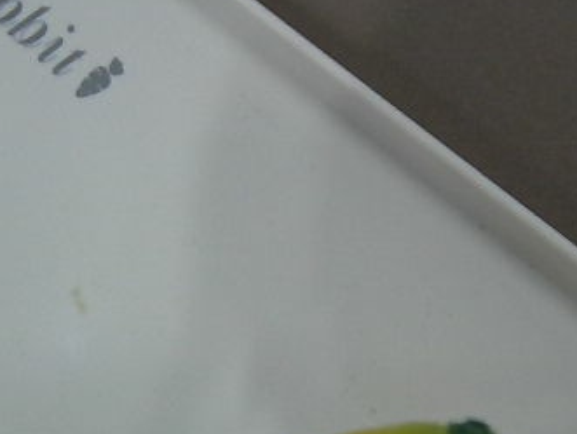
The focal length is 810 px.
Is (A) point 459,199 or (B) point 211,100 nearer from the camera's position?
(A) point 459,199

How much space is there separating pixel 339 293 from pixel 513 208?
51 mm

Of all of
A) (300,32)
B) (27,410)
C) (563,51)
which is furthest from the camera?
(27,410)

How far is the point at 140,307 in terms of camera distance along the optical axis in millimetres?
231

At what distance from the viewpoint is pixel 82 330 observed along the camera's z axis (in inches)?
9.30

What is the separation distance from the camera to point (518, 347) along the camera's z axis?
19.9cm

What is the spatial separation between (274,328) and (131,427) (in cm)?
5.3

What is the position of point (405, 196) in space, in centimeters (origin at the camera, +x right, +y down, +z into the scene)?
(3.0, -0.5, 20.8)

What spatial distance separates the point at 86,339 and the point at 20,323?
0.023 metres

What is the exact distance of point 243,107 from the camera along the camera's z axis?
0.222 metres

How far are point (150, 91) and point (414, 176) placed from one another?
0.080m

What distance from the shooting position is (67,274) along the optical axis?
23.8 centimetres

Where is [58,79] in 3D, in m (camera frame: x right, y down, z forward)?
(-0.069, -0.041, 0.240)

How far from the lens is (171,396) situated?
0.227m

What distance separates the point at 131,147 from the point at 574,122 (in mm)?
120

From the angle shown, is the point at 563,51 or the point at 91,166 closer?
the point at 563,51

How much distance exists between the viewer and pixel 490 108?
20.4 centimetres

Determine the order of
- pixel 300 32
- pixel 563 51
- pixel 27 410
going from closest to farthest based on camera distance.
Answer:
pixel 563 51, pixel 300 32, pixel 27 410

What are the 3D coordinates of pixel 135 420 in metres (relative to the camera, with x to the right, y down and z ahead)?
(-0.044, 0.059, 0.231)

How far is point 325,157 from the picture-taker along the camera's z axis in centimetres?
21.5

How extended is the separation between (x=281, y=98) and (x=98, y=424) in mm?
108

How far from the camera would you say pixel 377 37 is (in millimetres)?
213
